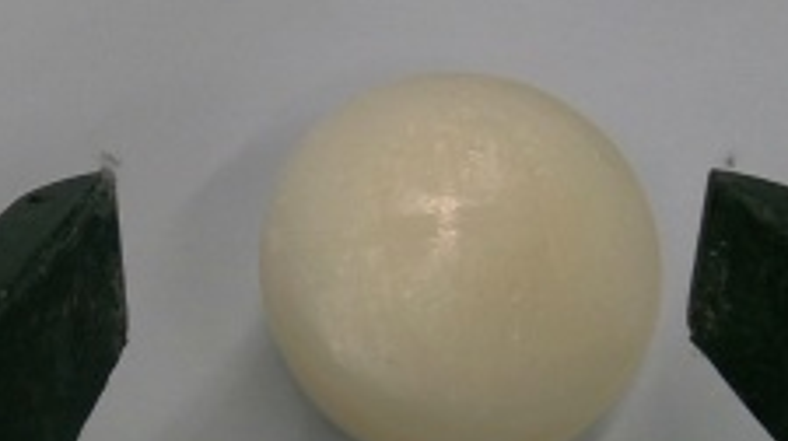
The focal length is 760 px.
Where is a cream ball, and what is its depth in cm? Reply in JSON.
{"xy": [464, 267], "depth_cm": 11.6}
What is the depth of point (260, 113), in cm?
17.0
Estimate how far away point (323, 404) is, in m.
0.118
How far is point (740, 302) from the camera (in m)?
0.088
